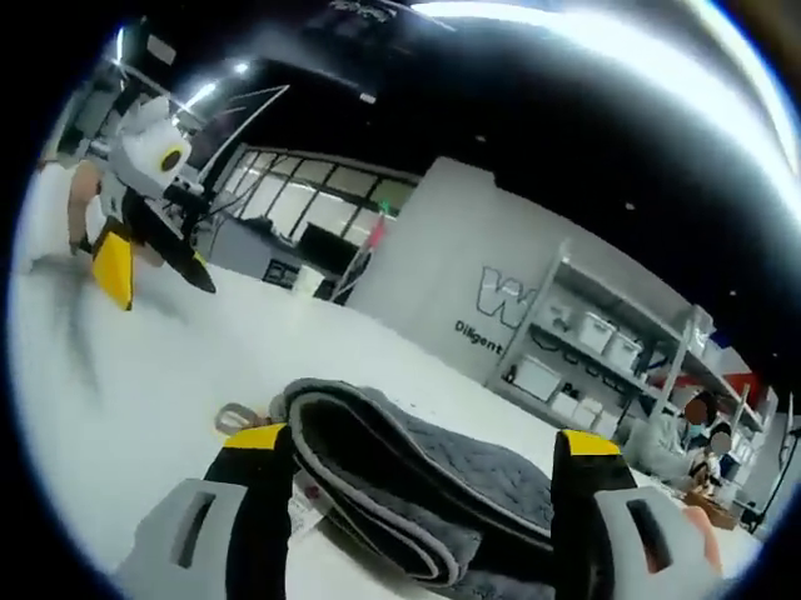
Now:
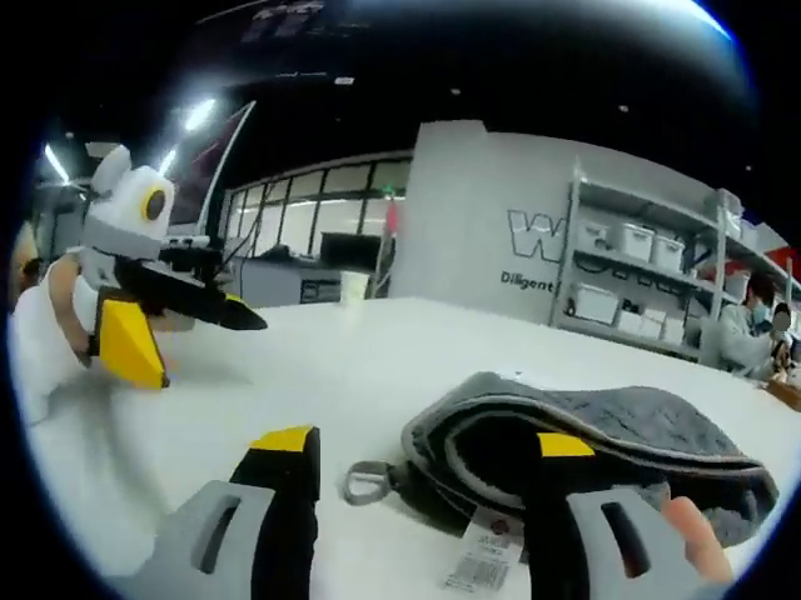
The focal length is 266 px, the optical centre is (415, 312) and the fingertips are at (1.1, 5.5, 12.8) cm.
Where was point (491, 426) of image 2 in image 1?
[325, 411]
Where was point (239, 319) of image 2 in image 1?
[197, 276]
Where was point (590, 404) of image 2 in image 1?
[428, 434]
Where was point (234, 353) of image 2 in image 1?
[185, 300]
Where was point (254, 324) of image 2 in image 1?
[207, 285]
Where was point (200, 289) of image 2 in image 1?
[178, 240]
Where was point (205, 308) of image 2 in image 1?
[176, 256]
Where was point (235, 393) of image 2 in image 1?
[177, 332]
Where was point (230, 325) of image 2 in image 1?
[189, 278]
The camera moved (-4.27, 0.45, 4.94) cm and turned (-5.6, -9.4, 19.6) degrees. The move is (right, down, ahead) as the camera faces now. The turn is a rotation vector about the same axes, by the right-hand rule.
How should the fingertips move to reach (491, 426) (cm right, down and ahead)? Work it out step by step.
In image 1: (325, 411)
Lens distortion: too large to triangulate
Depth by eye ≈ 12.0 cm
Right of the camera ≈ 3.8 cm
Down from the camera ≈ 5.7 cm
From the fingertips = (right, down, depth) − fingertips = (3.8, 5.7, 12.0) − (1.1, 5.5, 12.8) = (2.7, 0.2, -0.8) cm
Would closing now pinch that exact spot? maybe
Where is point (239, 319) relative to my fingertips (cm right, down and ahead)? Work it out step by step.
In image 1: (197, 276)
Lens distortion: too large to triangulate
Depth by eye ≈ 19.8 cm
Right of the camera ≈ -15.6 cm
Down from the camera ≈ 0.6 cm
From the fingertips = (right, down, depth) − fingertips = (-15.6, 0.6, 19.8) − (1.1, 5.5, 12.8) = (-16.7, -4.9, 7.0) cm
Would closing now pinch that exact spot? no
